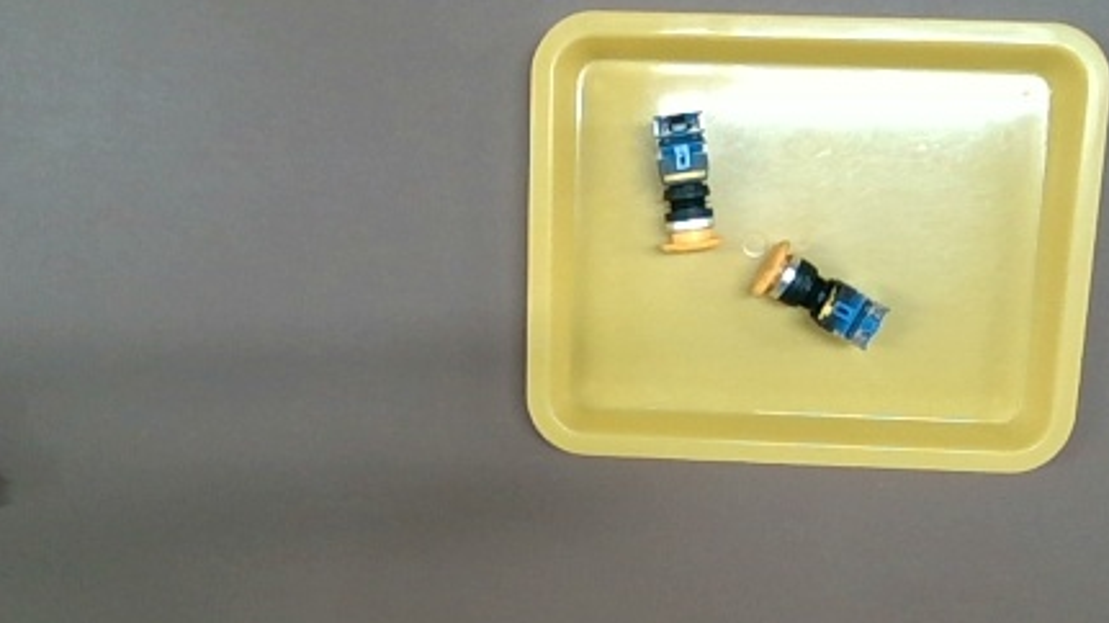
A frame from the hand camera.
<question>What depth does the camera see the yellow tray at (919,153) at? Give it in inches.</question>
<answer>Roughly 23.8 in from the viewpoint.</answer>
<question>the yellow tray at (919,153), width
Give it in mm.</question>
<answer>It measures about 333 mm.</answer>
